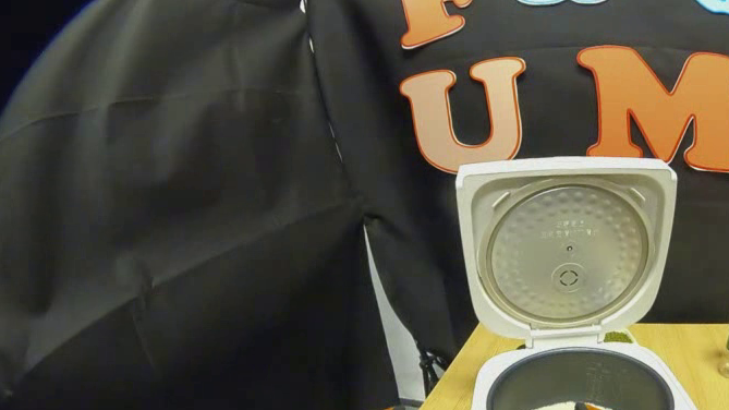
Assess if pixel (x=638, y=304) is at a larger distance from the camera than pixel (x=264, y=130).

no

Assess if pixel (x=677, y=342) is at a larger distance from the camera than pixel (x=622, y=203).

yes

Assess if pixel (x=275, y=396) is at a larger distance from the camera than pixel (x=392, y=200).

no

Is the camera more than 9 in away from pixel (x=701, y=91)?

yes

